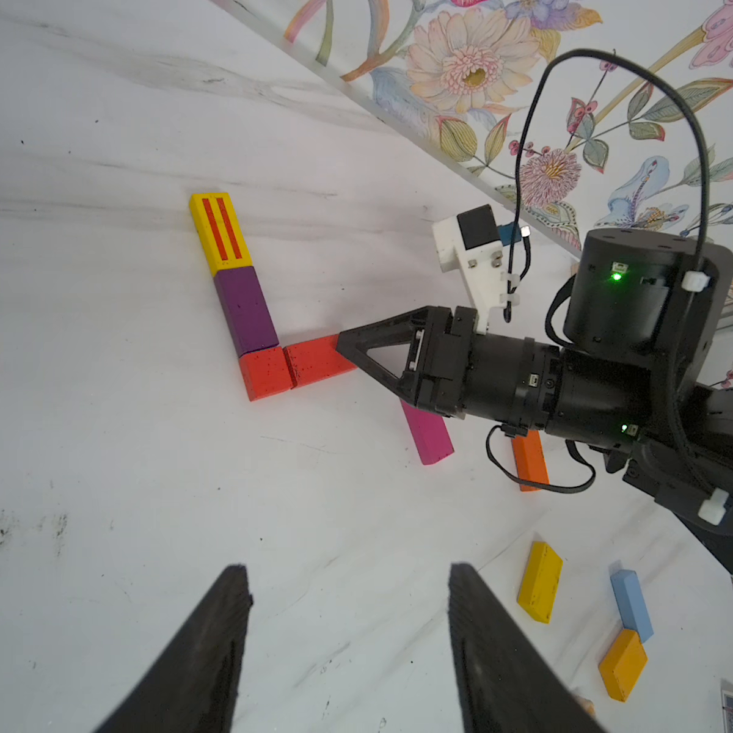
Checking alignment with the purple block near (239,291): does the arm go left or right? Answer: left
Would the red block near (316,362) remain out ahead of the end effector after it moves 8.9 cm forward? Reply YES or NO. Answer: YES
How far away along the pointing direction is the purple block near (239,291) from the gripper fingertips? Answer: 22 cm
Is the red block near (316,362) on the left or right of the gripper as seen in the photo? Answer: left
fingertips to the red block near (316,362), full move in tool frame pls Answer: 3 cm to the left, then 6 cm down, then 22 cm forward
